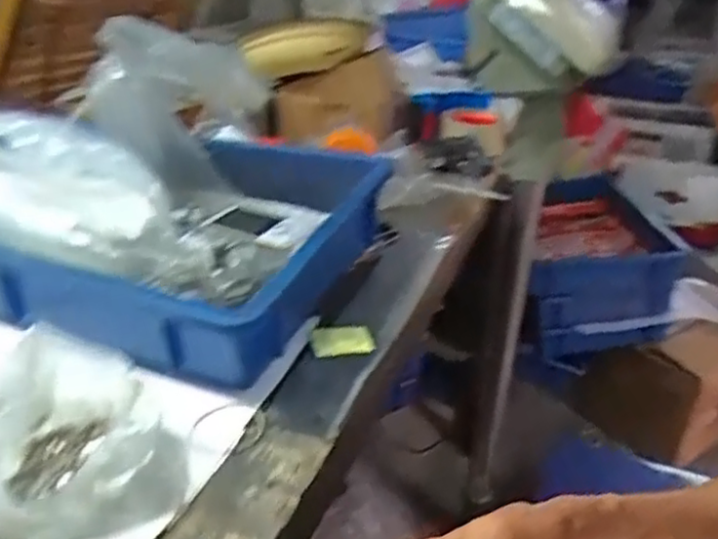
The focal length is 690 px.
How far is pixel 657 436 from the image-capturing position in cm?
140.0

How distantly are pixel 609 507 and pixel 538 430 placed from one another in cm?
103.0

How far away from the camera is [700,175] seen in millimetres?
2478

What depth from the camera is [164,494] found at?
1.236 feet

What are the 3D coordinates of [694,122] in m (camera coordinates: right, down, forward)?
(1.250, -0.548, 2.589)

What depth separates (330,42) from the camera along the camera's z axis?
1.01 meters

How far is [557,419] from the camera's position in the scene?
133.9 centimetres

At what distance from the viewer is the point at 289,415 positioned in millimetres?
460

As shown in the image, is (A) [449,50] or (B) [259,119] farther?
(A) [449,50]

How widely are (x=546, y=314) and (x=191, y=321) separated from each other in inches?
40.58

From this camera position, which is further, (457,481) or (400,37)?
(400,37)

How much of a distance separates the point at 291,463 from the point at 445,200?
470 mm

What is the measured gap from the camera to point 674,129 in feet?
8.43

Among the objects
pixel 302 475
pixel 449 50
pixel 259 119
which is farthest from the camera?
pixel 449 50

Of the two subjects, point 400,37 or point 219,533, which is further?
point 400,37

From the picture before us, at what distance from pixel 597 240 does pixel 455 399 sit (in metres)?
0.52

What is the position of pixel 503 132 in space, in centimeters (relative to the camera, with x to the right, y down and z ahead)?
(20.4, -19.3, 97.8)

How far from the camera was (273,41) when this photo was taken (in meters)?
0.96

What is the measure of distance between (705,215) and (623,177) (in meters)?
0.30

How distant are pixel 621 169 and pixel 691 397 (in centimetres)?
129.4

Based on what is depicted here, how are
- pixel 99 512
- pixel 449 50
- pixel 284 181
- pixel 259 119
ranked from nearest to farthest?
1. pixel 99 512
2. pixel 284 181
3. pixel 259 119
4. pixel 449 50

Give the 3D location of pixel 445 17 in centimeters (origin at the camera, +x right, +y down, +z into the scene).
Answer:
(21.6, -63.2, 173.8)

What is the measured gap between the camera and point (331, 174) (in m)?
0.73
